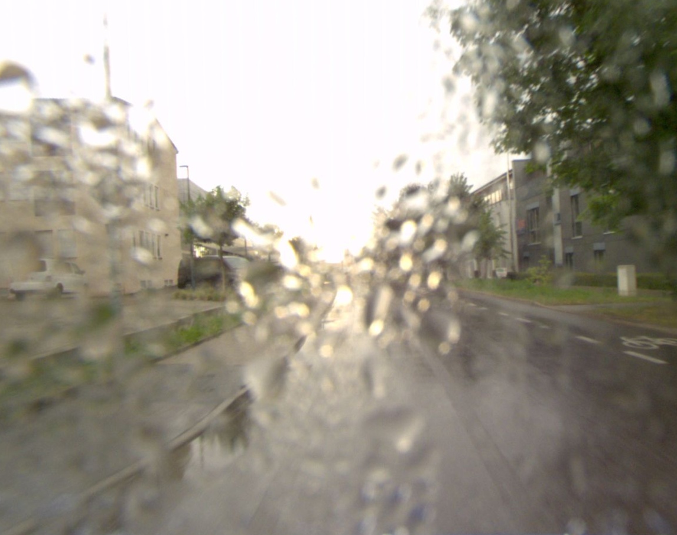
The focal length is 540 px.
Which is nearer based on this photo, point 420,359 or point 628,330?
point 420,359

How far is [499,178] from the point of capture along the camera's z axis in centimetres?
4832

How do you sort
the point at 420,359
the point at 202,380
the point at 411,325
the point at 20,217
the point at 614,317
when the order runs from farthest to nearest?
the point at 20,217
the point at 411,325
the point at 614,317
the point at 420,359
the point at 202,380

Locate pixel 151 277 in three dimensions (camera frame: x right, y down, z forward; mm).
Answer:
(-11768, 626, 36219)

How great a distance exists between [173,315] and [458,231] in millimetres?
26594

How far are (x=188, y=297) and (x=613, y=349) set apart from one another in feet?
60.4

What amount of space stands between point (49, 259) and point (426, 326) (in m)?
26.0

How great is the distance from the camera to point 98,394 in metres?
7.47

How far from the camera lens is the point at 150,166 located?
3725 centimetres

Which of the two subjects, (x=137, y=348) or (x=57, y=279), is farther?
(x=57, y=279)

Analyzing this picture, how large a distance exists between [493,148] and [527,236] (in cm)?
2839

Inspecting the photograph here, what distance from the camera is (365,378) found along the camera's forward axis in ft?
26.3

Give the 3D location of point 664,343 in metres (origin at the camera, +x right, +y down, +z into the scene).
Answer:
(5.71, 1.32, 8.79)

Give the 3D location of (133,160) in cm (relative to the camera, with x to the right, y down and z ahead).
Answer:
(-1212, -649, 3410)

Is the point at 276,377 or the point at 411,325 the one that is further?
the point at 411,325

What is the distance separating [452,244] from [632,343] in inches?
1153

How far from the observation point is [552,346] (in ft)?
31.6

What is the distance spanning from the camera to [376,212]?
230 feet

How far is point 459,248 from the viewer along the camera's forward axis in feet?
127

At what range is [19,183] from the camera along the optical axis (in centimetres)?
3247

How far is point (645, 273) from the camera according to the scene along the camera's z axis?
888 inches

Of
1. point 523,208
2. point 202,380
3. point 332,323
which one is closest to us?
point 202,380

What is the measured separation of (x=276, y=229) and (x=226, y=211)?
59.8ft
